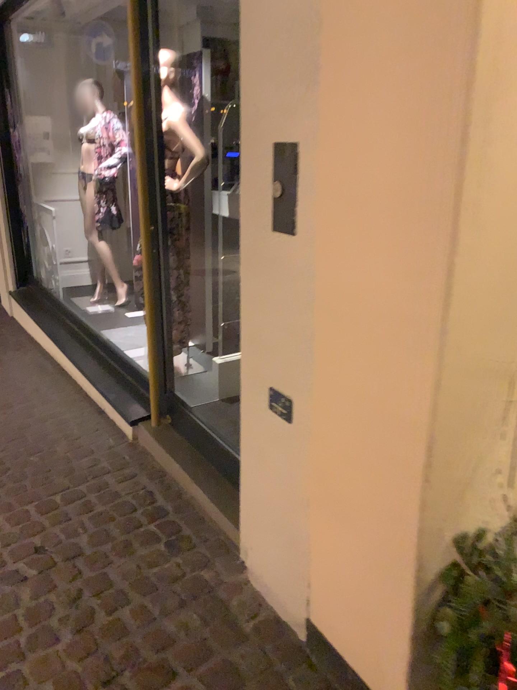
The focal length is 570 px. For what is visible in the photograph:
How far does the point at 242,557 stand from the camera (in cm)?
197

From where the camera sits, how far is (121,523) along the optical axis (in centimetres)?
221

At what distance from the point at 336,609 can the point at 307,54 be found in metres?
1.33

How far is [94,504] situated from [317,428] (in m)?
1.32

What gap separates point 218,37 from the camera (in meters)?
2.25

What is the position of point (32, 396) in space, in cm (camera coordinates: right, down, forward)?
(-137, 36, 348)

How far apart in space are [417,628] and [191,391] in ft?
6.82

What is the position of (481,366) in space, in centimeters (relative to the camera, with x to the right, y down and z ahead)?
(41, 5, 104)

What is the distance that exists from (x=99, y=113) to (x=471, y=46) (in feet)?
13.5

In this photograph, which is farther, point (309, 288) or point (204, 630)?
point (204, 630)

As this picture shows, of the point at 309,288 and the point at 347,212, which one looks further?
the point at 309,288

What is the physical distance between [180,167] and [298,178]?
1.21m

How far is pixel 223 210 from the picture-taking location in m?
2.46

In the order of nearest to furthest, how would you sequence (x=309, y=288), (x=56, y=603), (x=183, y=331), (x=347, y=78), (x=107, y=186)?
1. (x=347, y=78)
2. (x=309, y=288)
3. (x=56, y=603)
4. (x=183, y=331)
5. (x=107, y=186)

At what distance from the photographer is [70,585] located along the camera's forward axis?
190 centimetres

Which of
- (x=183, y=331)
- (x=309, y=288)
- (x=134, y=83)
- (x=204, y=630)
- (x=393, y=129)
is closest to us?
(x=393, y=129)

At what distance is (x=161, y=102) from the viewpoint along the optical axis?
7.52 ft

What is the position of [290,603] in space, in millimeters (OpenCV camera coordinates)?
(100, 796, 1706)

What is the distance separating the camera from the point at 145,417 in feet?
9.34

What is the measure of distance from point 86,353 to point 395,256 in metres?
3.00

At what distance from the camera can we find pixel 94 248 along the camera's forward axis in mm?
4773

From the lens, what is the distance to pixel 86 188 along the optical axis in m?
4.63

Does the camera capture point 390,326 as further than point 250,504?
No
